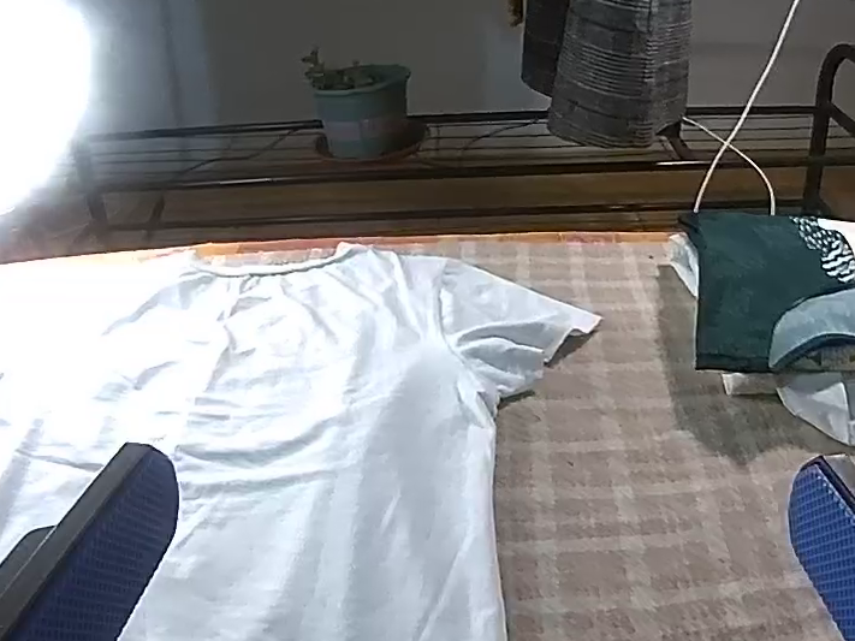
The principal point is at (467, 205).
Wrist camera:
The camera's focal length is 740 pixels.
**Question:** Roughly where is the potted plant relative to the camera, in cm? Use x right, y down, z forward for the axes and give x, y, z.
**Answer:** -16.0, -16.8, 103.9

